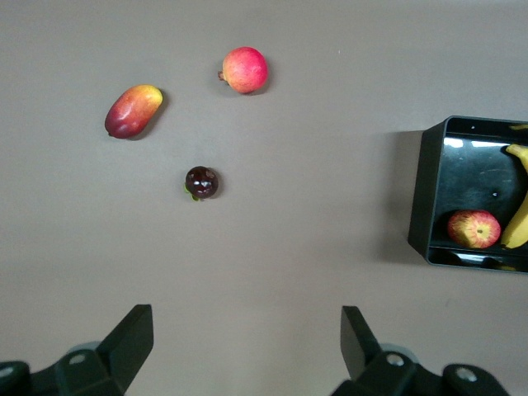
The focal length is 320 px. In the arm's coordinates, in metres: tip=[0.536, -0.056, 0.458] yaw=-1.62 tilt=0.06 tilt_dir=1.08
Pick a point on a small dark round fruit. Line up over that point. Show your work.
Small dark round fruit: at (200, 181)
Going straight down, the gripper lands at: (274, 218)
Gap right in the picture ≈ -0.130 m
Gap up in the picture ≈ 0.075 m
Picture right, in the arm's axes = (cos(yaw), sin(yaw)) = (cos(-1.62), sin(-1.62)) = (-0.049, -0.999)
Picture up, in the arm's axes = (-sin(yaw), cos(yaw)) = (0.999, -0.049)
Move = gap right · picture right + gap up · picture up = -0.130 · (-0.049, -0.999) + 0.075 · (0.999, -0.049) = (0.081, 0.126) m
Goal = tip + move = (0.536, -0.056) + (0.081, 0.126) = (0.617, 0.070) m
Distance to move = √(0.081² + 0.126²) = 0.150 m
Already lined up (within 0.02 m)? 0.150 ≥ 0.02, so no
